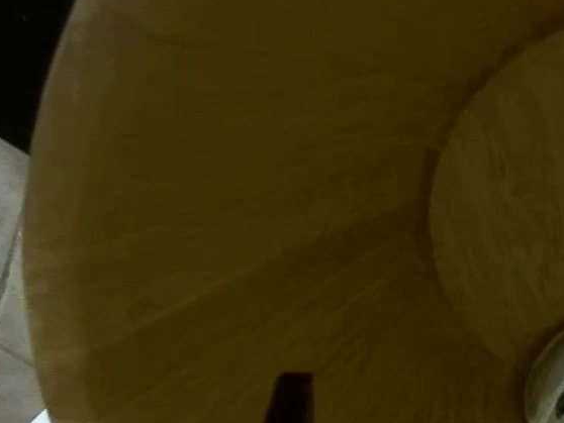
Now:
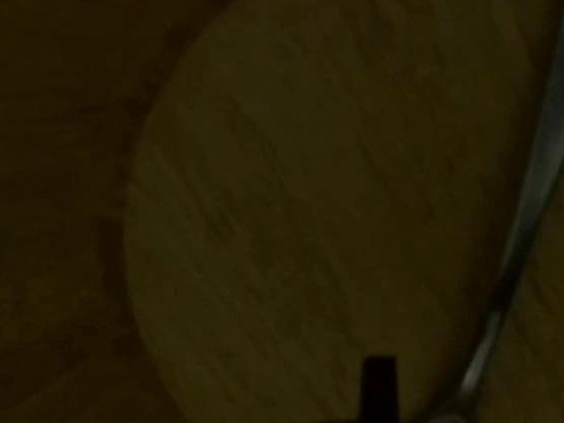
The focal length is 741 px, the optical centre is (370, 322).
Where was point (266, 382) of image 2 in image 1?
[492, 262]
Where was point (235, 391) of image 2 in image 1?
[470, 267]
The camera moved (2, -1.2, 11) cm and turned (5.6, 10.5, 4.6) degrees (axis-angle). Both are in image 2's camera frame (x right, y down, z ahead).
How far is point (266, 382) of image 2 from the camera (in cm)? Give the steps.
Same point in image 1: (492, 262)
Lens distortion: small
With the camera's turn undone = (492, 262) rotated by (-5.6, -10.5, -4.6) degrees = (353, 331)
Shift in x = 353 - 266 = 87 px
Pixels from centre = 353 - 370 = -17 px
Depth = (focal length × move right - pixels from centre × move ahead) / shift = (741 × 2 - (-17) × 11) / 87 = (1482 - (-187)) / 87 = 1669 / 87 = 19.2 cm
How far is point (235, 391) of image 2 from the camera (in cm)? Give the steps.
Same point in image 1: (470, 267)
Lens distortion: small
With the camera's turn undone = (470, 267) rotated by (-5.6, -10.5, -4.6) degrees = (332, 337)
Shift in x = 332 - 235 = 97 px
Pixels from centre = 332 - 370 = -38 px
Depth = (focal length × move right - pixels from centre × move ahead) / shift = (741 × 2 - (-38) × 11) / 97 = (1482 - (-418)) / 97 = 1900 / 97 = 19.6 cm
